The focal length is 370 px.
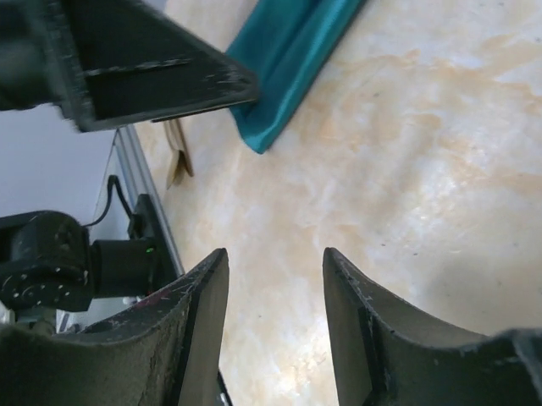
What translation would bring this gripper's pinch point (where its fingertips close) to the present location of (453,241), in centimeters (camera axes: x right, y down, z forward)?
(7.5, -0.5, 0.3)

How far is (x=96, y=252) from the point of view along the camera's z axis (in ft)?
1.246

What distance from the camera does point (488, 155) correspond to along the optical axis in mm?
142

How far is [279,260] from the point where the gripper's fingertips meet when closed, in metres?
0.100

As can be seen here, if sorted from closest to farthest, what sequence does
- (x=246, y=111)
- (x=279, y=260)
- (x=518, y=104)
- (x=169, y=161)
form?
(x=518, y=104), (x=279, y=260), (x=246, y=111), (x=169, y=161)

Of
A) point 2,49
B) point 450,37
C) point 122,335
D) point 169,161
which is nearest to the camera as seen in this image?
point 122,335

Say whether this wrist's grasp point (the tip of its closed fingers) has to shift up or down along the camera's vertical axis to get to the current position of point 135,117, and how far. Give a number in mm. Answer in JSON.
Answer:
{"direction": "up", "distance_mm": 62}

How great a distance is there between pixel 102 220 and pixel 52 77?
499 millimetres

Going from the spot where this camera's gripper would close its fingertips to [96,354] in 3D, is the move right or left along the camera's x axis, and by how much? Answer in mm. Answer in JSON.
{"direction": "left", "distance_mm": 22}

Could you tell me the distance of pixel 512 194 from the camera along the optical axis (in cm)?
13.4

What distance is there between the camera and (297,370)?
0.225m

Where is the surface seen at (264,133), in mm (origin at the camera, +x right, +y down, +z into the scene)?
(-4, -48, 253)

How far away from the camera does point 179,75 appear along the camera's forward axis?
17.7 centimetres

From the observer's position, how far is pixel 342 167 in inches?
8.14

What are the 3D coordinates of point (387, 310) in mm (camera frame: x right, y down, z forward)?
(27, 25, 83)

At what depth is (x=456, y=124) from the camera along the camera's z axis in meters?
0.154

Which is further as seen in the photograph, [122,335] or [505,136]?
[505,136]

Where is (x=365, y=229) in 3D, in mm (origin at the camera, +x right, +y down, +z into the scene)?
(50, 14, 190)

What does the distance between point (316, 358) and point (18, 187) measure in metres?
0.617

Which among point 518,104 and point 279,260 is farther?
point 279,260

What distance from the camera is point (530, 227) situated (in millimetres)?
128

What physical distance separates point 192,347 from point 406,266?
116 mm

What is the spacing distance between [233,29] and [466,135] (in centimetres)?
24.3

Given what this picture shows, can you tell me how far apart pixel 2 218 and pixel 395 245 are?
0.354m

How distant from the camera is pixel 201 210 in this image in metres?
0.350

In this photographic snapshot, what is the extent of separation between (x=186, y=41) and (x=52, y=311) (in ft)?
0.979

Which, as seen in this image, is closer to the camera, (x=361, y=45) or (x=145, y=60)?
(x=145, y=60)
